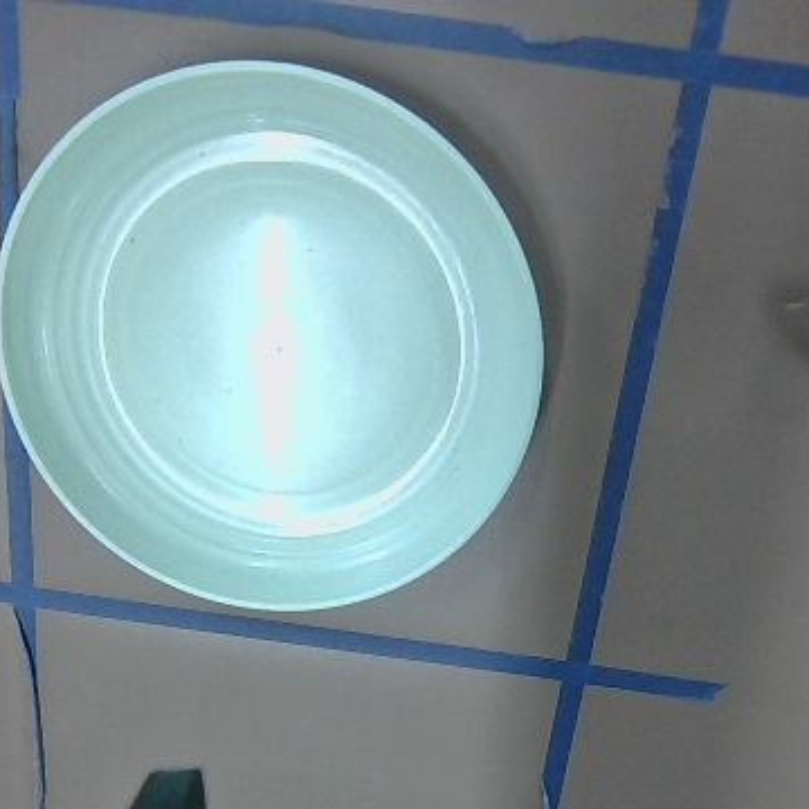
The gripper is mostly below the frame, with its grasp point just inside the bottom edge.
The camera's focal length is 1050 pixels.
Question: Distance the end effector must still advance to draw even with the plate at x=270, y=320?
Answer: ~24.3 cm

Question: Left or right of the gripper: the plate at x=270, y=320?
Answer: Left

